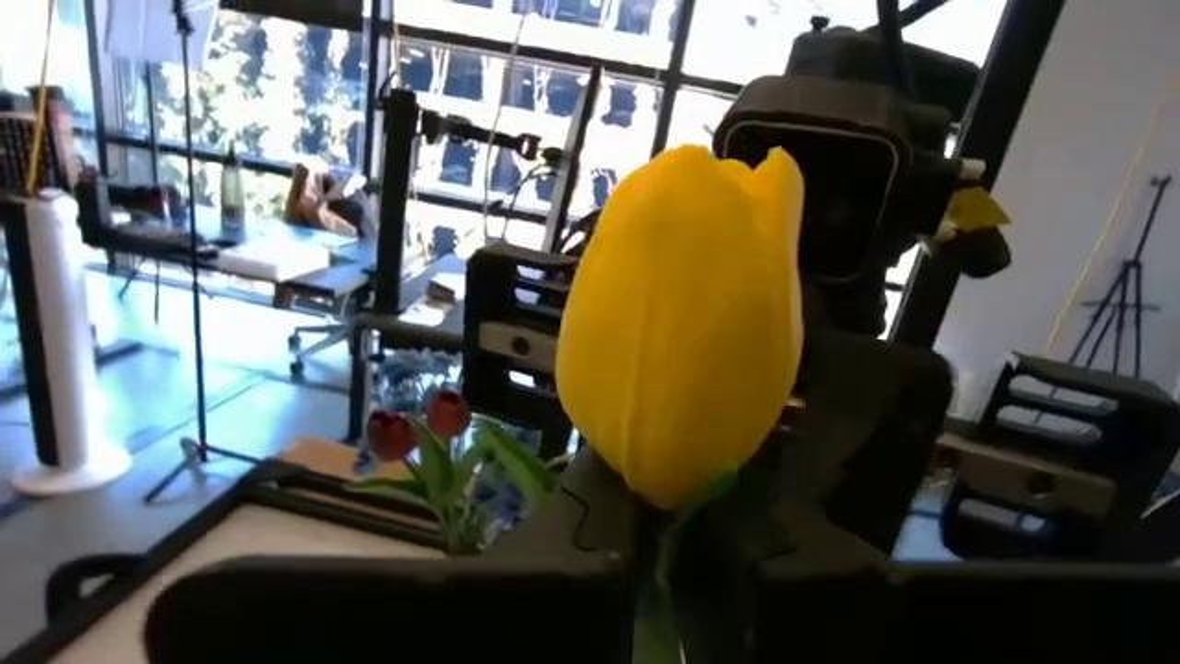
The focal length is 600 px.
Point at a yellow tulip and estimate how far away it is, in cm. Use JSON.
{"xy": [683, 321], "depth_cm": 7.5}
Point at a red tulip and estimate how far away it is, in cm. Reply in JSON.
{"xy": [448, 414], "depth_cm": 42.6}
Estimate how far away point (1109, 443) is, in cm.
14.8
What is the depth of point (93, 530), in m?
1.698
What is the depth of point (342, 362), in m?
3.010
